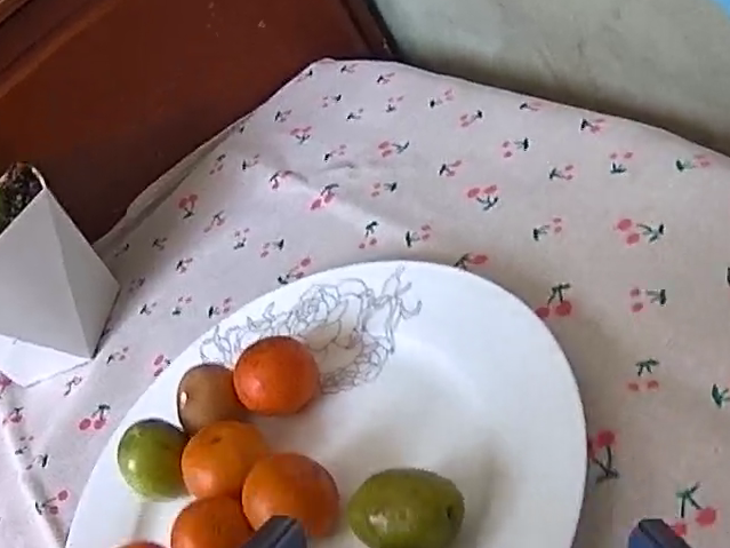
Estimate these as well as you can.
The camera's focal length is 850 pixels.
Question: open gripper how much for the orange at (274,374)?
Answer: approx. 3.1 centimeters

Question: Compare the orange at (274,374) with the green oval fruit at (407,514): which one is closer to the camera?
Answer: the green oval fruit

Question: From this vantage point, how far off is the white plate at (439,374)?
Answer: approx. 29.4 centimeters

